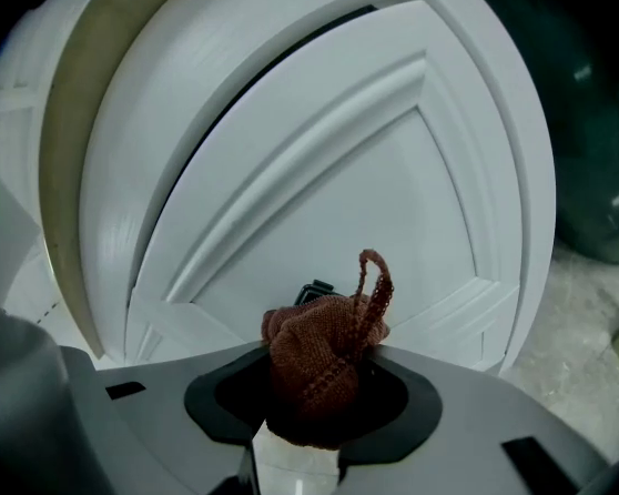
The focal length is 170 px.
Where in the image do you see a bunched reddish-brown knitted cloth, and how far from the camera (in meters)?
[322, 337], 0.078 meters

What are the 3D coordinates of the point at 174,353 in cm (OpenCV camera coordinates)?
(-18.0, 13.7, 16.2)

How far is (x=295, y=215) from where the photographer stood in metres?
0.08

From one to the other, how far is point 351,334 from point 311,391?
1.35 inches

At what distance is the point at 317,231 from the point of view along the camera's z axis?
0.286 feet

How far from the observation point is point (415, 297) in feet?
0.34

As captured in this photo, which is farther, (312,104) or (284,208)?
(284,208)

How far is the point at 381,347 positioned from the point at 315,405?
0.05m

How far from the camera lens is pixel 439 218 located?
0.258ft

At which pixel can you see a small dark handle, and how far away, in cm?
(311, 293), 10.3 cm

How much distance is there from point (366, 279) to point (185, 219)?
4.40 inches

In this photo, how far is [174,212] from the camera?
0.260 feet

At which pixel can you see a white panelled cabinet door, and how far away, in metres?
[416, 167], 0.069 metres

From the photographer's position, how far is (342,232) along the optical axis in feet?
0.28

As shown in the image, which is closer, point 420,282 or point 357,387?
point 357,387

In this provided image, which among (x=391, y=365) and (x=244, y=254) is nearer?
(x=391, y=365)

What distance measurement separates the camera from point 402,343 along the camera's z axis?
5.08 inches

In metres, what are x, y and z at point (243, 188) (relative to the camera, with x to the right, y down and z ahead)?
(-0.031, -0.028, 0.074)

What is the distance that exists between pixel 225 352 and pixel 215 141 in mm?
103

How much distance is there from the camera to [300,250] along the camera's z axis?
0.09 m
